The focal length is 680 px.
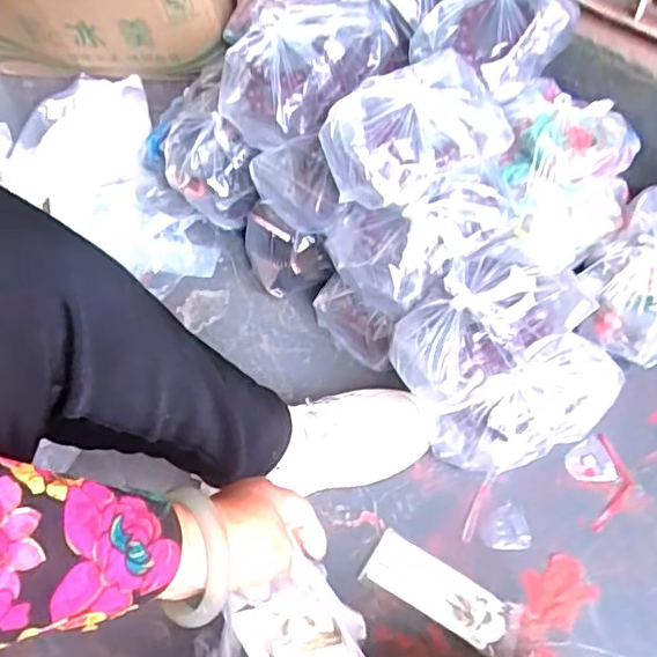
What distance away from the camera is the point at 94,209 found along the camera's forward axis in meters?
0.86

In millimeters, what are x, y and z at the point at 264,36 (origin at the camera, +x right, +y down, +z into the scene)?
(-63, -286, 668)

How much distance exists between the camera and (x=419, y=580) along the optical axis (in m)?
0.65

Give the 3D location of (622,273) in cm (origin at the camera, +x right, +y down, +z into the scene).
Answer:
(30.0, -5.6, 69.5)

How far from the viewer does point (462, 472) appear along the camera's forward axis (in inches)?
27.28

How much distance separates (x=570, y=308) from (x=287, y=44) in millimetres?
365

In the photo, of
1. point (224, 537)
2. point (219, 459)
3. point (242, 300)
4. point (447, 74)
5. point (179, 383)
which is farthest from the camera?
point (242, 300)

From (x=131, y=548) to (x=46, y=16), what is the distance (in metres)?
0.79

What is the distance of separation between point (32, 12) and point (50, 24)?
0.03 metres

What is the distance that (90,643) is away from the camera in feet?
2.06

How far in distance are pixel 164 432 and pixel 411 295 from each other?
0.28 meters

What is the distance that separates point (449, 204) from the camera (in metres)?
0.64

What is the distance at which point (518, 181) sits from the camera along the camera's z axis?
26.97 inches

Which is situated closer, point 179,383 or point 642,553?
point 179,383

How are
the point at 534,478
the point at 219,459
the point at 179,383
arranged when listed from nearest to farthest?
1. the point at 179,383
2. the point at 219,459
3. the point at 534,478

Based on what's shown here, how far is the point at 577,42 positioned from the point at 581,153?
0.15 meters

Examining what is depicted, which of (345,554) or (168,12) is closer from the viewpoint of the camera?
(345,554)

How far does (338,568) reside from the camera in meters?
0.66

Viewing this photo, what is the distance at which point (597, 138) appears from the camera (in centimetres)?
66.0

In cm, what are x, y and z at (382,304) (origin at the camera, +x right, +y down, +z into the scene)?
(5.4, -2.4, 68.7)

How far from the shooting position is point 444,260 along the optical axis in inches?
25.21

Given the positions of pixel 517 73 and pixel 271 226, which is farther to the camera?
pixel 271 226

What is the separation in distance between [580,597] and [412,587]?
15.7 cm
